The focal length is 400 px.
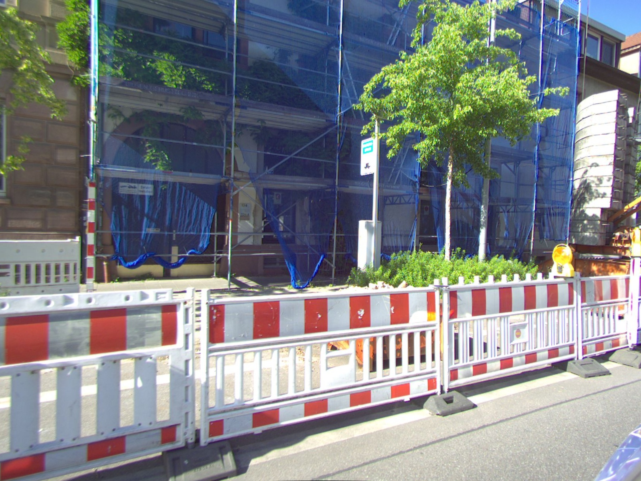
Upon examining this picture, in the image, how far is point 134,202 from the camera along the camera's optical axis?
761cm

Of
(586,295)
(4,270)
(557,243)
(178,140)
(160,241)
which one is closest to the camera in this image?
(586,295)

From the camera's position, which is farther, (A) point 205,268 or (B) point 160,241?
(A) point 205,268

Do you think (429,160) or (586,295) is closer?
(586,295)

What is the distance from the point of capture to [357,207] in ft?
37.7

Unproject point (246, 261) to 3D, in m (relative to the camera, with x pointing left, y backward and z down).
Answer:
(1.93, -10.36, 0.53)

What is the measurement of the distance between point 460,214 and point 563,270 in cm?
380

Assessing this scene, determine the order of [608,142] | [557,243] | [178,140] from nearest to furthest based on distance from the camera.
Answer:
[178,140] → [608,142] → [557,243]

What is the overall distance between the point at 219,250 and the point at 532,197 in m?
10.2

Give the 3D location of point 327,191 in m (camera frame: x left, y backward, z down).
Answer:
(-0.18, -10.73, -1.27)

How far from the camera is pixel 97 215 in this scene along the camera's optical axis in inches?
344

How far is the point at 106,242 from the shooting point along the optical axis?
886 centimetres

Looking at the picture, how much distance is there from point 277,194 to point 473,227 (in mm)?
7871

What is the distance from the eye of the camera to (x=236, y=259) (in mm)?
10239

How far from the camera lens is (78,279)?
6.99 meters

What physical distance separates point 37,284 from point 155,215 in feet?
9.38

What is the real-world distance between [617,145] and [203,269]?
11.2 m

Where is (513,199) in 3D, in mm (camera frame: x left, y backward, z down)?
(-6211, -12763, -1277)

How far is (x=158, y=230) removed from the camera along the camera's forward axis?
9.59 m

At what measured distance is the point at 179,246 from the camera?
9.89 meters

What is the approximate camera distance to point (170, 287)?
331 inches

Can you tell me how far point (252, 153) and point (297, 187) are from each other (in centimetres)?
143

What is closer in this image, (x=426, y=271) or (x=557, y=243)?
(x=426, y=271)
